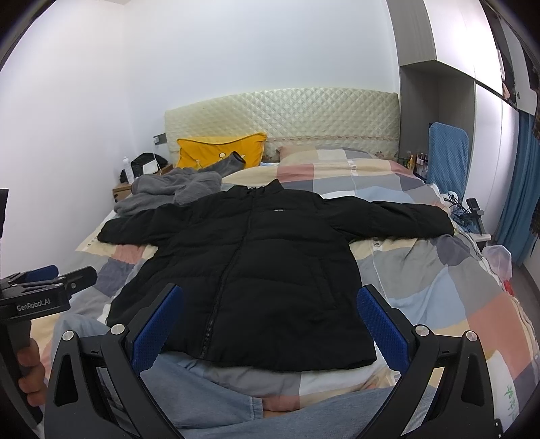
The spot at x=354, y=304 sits 34.7 cm from the camera.
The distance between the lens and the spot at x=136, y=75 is 117.8 cm.
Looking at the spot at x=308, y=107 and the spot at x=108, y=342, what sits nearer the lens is the spot at x=108, y=342.
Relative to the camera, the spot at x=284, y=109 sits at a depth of 121.3 cm.
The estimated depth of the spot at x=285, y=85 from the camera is 118.6 cm.
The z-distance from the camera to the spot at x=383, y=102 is 106.5 cm.
